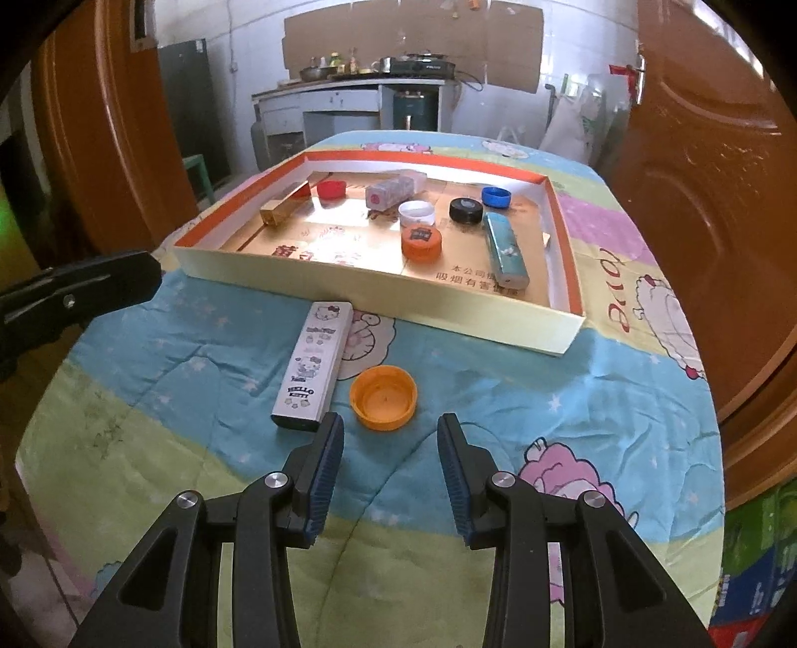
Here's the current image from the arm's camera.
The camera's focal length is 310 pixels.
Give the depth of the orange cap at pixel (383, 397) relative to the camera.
The camera is 14.4 centimeters from the orange cap at pixel (383, 397).
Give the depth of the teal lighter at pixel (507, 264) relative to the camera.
The camera is 19.2 centimeters from the teal lighter at pixel (507, 264).
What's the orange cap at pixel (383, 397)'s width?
Around 3.0 centimeters across.
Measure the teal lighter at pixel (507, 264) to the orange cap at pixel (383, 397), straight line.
Estimated: 12.3 centimeters.
